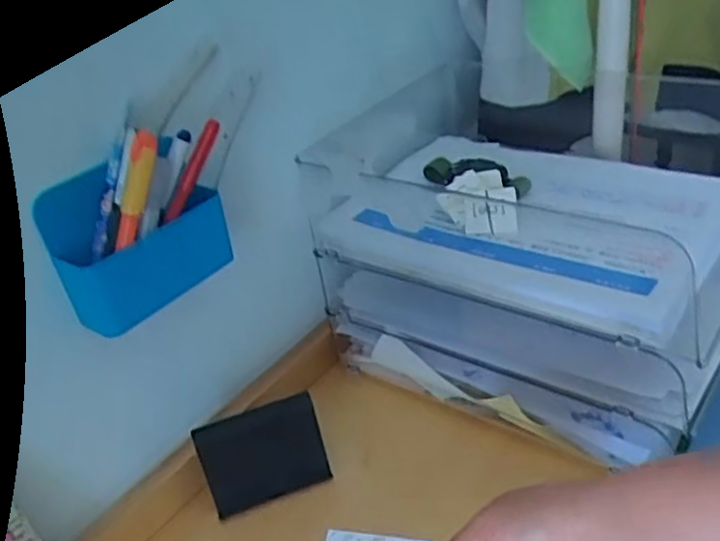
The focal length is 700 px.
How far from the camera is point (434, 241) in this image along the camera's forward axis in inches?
22.46

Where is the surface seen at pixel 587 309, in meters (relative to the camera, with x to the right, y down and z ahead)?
(0.159, 0.027, 0.489)

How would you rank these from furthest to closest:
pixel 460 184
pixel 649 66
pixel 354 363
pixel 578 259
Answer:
pixel 649 66 > pixel 354 363 > pixel 460 184 > pixel 578 259

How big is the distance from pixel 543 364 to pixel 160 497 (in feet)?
1.061

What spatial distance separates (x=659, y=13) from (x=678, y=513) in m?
0.574

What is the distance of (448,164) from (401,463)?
27.8 cm

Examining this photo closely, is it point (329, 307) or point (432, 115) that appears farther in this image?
point (432, 115)

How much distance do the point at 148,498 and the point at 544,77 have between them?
0.610 m

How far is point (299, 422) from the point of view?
0.568 m

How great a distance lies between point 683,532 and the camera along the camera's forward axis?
1.123 ft

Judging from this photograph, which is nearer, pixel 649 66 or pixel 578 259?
pixel 578 259

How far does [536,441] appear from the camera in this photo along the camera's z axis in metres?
0.574

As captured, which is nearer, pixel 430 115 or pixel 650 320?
pixel 650 320

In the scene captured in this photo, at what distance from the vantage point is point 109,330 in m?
0.483

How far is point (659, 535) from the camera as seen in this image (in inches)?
13.65

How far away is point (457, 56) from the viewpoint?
0.701 metres

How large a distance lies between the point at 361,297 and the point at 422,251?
0.279ft

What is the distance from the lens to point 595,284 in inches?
19.62

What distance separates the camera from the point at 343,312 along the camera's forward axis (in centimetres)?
64.3

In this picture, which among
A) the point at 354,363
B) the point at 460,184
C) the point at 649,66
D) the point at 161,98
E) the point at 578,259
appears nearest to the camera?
the point at 161,98

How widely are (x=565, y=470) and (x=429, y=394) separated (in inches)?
5.25

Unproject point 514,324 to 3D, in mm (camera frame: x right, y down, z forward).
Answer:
(115, 40, 519)

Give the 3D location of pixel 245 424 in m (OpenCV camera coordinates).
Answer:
(-0.092, 0.123, 0.559)
